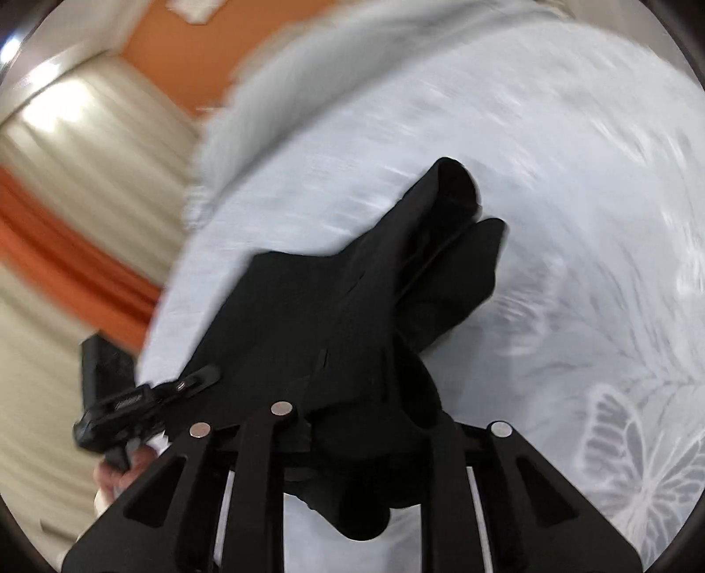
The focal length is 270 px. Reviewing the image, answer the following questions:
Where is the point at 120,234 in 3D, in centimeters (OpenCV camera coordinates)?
(-141.5, -32.1, 120.4)

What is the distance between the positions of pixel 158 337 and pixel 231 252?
425 mm

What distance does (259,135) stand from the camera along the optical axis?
2.582 ft

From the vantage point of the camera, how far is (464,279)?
7.00 inches

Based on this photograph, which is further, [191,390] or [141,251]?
[141,251]

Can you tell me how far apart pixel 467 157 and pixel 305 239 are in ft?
0.790

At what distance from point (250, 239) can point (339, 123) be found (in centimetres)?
36.6

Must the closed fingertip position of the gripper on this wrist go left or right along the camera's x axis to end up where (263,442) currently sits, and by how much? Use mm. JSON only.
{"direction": "left", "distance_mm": 26}

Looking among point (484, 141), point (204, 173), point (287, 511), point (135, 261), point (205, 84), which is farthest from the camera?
point (205, 84)

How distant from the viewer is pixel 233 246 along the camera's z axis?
0.572m

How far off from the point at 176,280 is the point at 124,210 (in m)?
1.038

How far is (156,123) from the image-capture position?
1460mm

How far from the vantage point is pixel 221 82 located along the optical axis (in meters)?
1.503

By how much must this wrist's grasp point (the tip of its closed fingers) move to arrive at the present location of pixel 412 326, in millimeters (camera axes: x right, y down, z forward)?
(41, -9, 48)

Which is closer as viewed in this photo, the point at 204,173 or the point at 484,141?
the point at 484,141

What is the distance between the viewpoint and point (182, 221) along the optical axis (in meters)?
1.610

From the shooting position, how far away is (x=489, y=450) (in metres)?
0.062

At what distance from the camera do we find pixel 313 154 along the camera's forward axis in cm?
56.3

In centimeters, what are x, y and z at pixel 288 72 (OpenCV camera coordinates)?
(-19.0, -66.2, 63.0)

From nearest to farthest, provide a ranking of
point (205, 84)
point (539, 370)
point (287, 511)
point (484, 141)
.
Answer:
point (539, 370) → point (287, 511) → point (484, 141) → point (205, 84)

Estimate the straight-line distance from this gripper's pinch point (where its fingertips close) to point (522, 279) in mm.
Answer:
136

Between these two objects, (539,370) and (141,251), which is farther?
(141,251)

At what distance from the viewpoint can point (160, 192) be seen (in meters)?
1.479

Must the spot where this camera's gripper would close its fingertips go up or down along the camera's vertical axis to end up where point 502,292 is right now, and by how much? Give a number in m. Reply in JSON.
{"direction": "up", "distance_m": 0.032}

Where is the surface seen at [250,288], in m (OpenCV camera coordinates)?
(-0.141, 0.004, 0.367)

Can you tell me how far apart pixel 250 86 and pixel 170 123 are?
1606 mm

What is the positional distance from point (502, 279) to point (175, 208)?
6.612 feet
